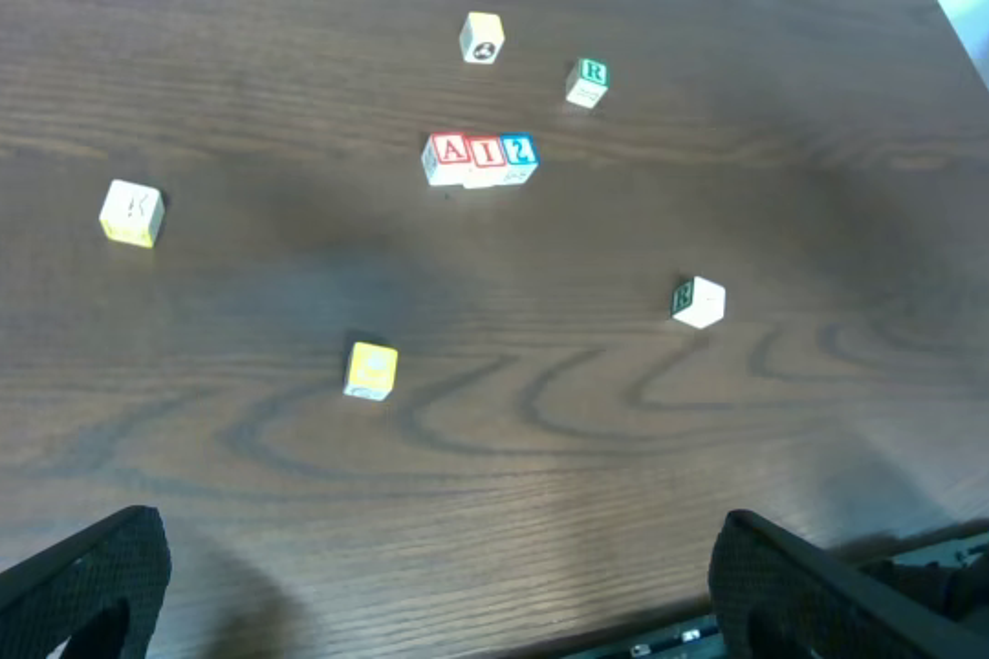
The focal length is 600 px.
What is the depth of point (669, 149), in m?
0.591
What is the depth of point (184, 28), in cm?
48.3
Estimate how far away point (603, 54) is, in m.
0.612
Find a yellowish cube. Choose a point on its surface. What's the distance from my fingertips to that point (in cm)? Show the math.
Where the fingertips would meet: pixel (429, 540), depth: about 9.5 cm
Yellowish cube: pixel (370, 357), depth: about 40.1 cm
Ahead = object depth - fingertip depth = 40.1 - 9.5 = 30.6 cm
Right of the fingertips: about -4.2 cm
Down from the fingertips: about -1.5 cm
Distance = sqrt(ahead^2 + right^2 + down^2) = sqrt(30.6^2 + (-4.2)^2 + (-1.5)^2) = 30.9 cm
